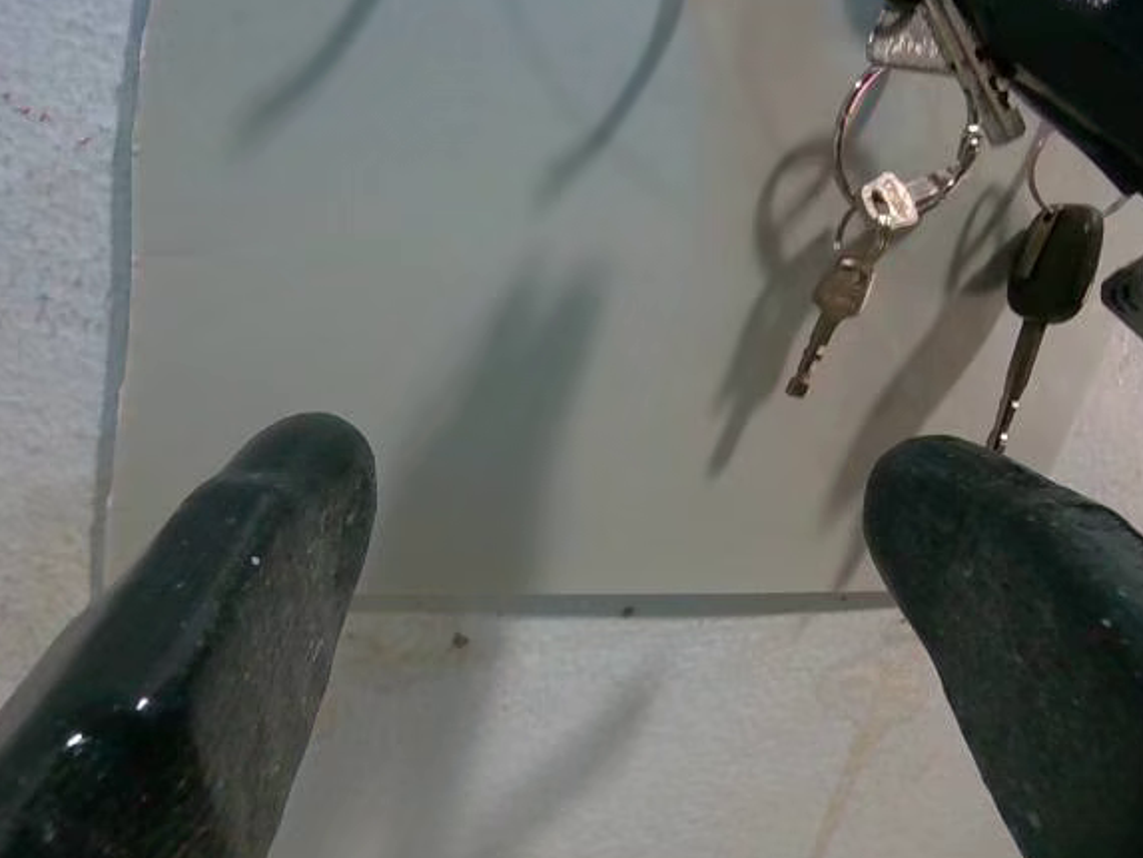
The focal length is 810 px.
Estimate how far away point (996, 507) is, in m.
0.081
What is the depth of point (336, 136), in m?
0.175
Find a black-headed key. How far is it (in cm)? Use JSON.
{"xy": [1060, 252], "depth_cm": 22.9}
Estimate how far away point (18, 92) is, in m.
0.155
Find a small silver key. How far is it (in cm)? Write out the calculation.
Pixel: (842, 294)
Endpoints: (790, 396), (861, 255)
Apparent size = √((861 - 790)² + (396 - 255)²) = 158 px
Actual size ≈ 4.3 cm
Depth = focal length · actual size / apparent size = 810 · 4.3 / 158 = 22.0 cm
